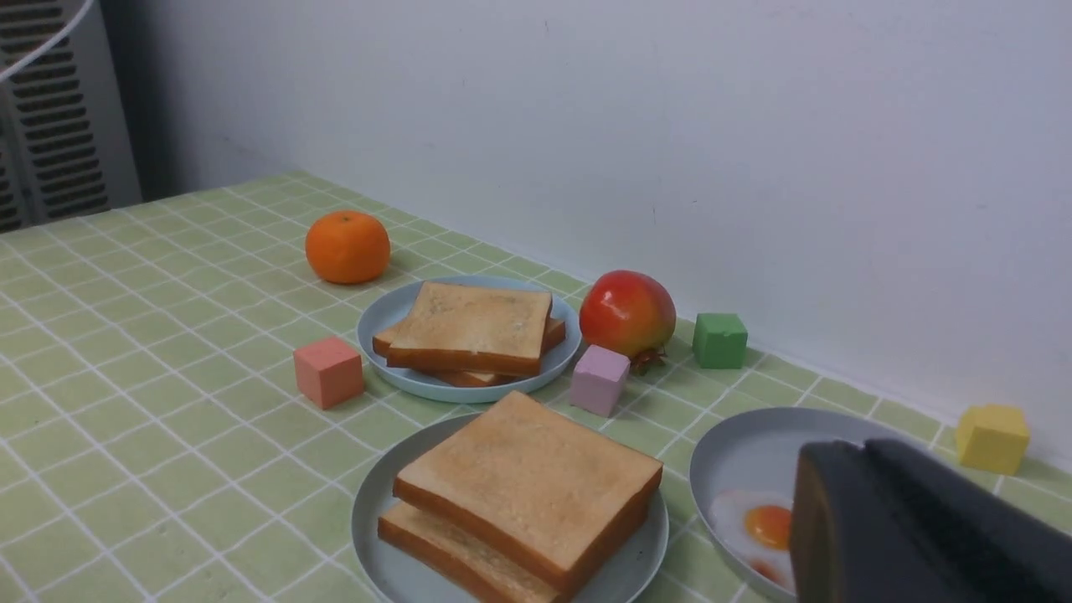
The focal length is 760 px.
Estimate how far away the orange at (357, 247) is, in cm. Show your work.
Actual size: about 7.7 cm
Opposite edges: (305, 247), (389, 247)
Size in pixels = 389 - 305 = 84 px
Depth = focal length * actual size / size in pixels = 760 * 7.7 / 84 = 69.7 cm
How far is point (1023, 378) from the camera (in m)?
0.548
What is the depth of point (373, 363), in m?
0.582
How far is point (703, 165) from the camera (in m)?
0.642
